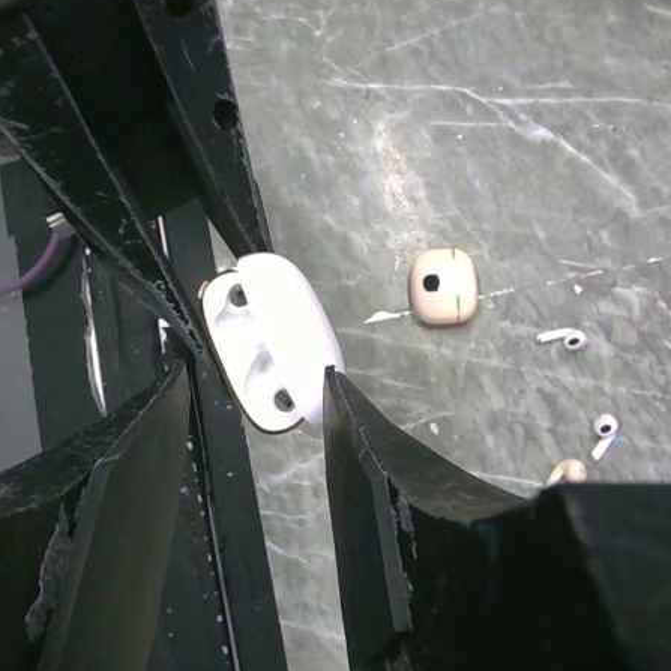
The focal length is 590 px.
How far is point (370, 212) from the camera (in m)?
0.450
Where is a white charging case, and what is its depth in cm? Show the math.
Location: (267, 323)
Endpoints: (235, 266), (313, 422)
Span in the image = √((313 - 235)² + (422 - 266)²) = 174 px
Actual span ≈ 5.3 cm
Depth = focal length × actual span / span in the image = 590 × 5.3 / 174 = 18.0 cm
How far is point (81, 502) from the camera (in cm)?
7.4
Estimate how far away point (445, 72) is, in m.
0.462
